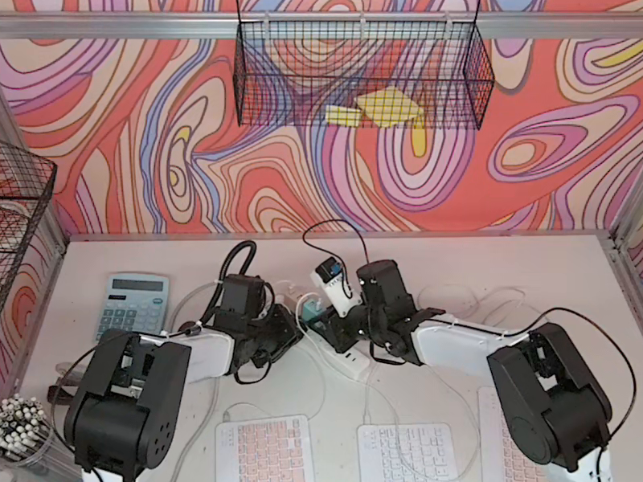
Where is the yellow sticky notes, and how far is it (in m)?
(387, 107), 0.928 m
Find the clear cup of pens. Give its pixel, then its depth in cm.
(14, 430), 75.2 cm
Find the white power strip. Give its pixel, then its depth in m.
(355, 361), 1.013 m
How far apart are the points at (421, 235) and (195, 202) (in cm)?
48.0
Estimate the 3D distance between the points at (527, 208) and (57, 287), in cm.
96.6
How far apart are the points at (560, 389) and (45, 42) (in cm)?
92.0
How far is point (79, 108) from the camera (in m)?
1.044
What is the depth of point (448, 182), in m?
1.180
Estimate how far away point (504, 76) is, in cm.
100.4
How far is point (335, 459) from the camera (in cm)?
92.5
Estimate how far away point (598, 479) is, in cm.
62.1
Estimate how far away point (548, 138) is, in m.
1.108
